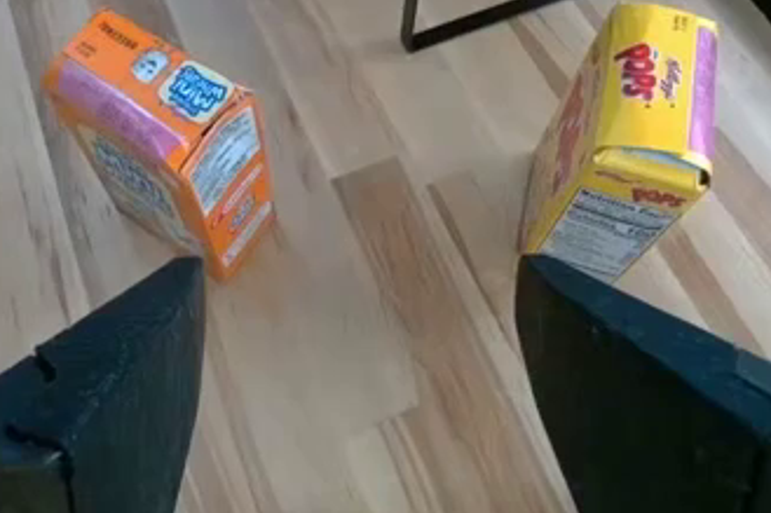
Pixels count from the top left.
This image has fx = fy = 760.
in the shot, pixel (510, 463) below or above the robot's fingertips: Below.
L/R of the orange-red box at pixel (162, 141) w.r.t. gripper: Left.
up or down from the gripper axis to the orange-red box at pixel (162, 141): Down.
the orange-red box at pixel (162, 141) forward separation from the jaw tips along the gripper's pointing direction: 15.5 centimetres.
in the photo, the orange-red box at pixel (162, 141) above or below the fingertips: Above.
